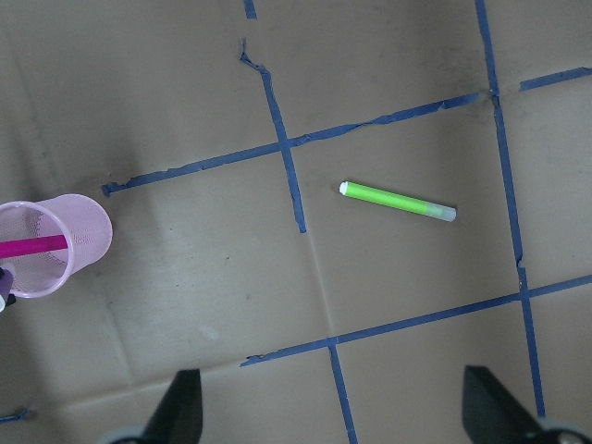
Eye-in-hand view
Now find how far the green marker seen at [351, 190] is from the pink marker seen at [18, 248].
about 13.2 inches
